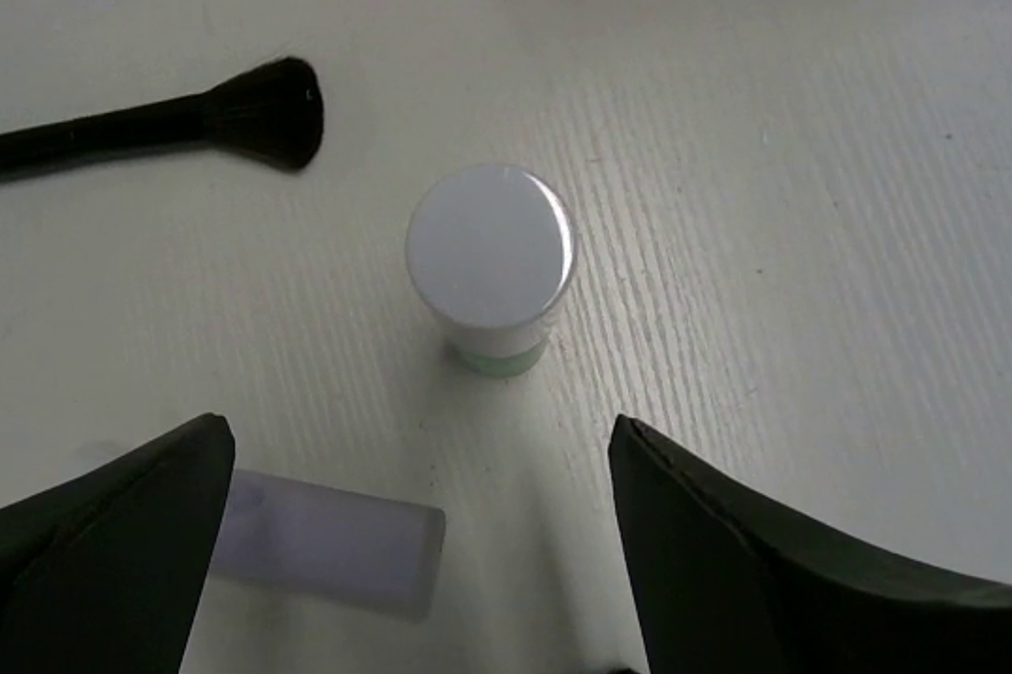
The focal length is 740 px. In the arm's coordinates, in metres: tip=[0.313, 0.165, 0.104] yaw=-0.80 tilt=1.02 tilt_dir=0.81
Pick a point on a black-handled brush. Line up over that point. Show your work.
Black-handled brush: at (264, 115)
Spot straight below the gripper: (448, 443)
Error right in the picture ≈ -0.062 m
Error up in the picture ≈ 0.109 m
Picture right, in the arm's axes = (cos(yaw), sin(yaw)) = (cos(-0.80), sin(-0.80)) = (0.697, -0.717)
Picture up, in the arm's axes = (-sin(yaw), cos(yaw)) = (0.717, 0.697)
Move = error right × picture right + error up × picture up = -0.062 × (0.697, -0.717) + 0.109 × (0.717, 0.697) = (0.035, 0.120) m
New position = tip + move = (0.313, 0.165) + (0.035, 0.120) = (0.348, 0.285) m
Length of the move = √(0.035² + 0.120²) = 0.125 m
Lined up before moving (within 0.02 m)? 0.125 ≥ 0.02, so no
